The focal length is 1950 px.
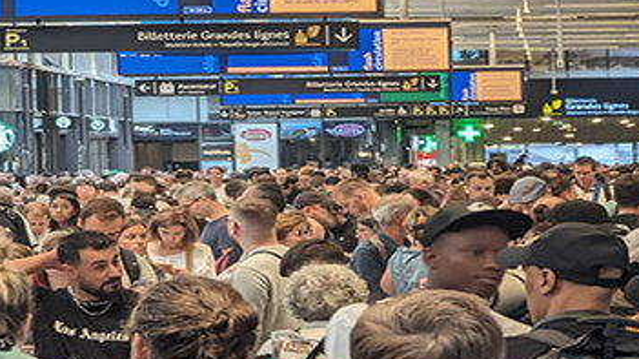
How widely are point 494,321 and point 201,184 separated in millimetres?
11454

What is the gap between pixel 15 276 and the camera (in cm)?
527

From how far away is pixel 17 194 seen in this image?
24261 millimetres

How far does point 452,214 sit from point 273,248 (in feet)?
9.23

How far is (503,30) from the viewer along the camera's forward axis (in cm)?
4846

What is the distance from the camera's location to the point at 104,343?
22.6ft

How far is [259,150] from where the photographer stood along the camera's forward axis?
5208 centimetres

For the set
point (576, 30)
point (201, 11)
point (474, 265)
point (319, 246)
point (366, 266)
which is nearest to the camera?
point (474, 265)

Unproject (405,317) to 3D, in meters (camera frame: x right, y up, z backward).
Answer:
(0.14, -0.23, -3.27)

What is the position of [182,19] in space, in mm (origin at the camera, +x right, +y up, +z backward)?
(-1240, 1454, -17739)

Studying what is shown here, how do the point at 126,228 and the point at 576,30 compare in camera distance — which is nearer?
the point at 126,228

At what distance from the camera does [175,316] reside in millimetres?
4094

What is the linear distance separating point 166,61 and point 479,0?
1246 cm

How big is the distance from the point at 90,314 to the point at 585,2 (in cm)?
3425

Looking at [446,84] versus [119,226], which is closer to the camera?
[119,226]

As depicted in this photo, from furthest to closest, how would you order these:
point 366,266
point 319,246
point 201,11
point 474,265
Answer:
point 201,11 > point 366,266 > point 319,246 > point 474,265

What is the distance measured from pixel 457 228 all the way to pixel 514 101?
34012mm

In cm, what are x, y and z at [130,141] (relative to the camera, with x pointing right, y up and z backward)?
(-605, 122, -6231)

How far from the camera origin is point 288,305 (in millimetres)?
6337

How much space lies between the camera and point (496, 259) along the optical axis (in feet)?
19.9

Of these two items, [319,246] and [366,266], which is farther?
[366,266]

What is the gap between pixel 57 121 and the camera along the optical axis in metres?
47.7

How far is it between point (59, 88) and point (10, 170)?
6366 millimetres
